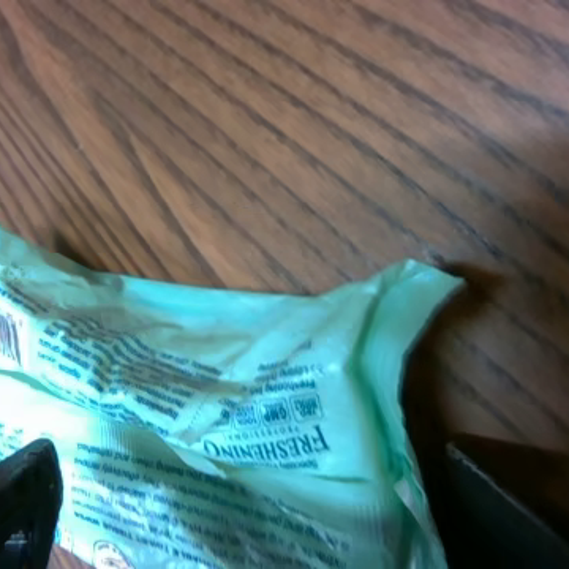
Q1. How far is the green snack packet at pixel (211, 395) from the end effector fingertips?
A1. 1.6 cm

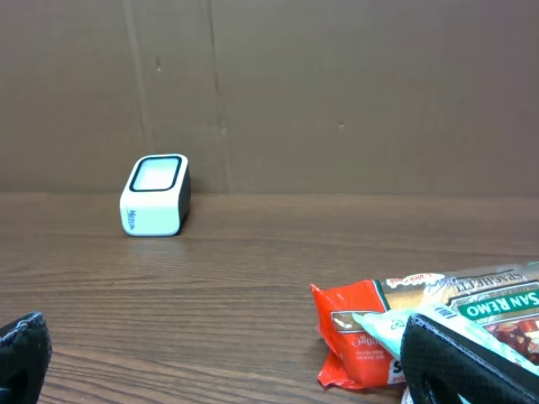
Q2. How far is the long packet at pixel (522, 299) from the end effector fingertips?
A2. 31.1 cm

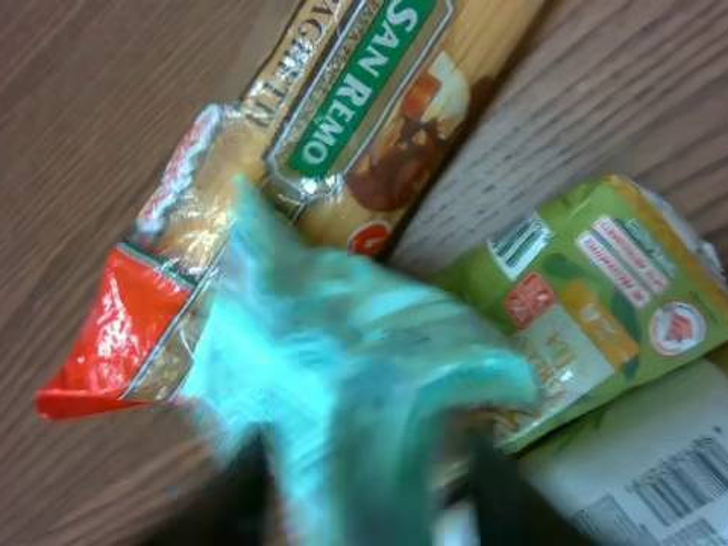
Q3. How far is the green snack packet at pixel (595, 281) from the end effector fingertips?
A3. 7.9 cm

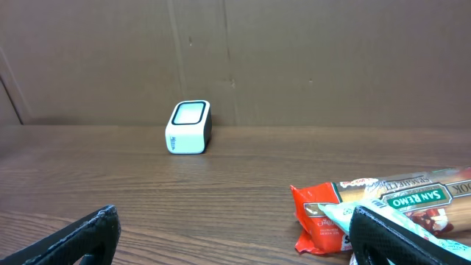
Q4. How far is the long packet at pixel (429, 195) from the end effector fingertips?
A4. 31.1 cm

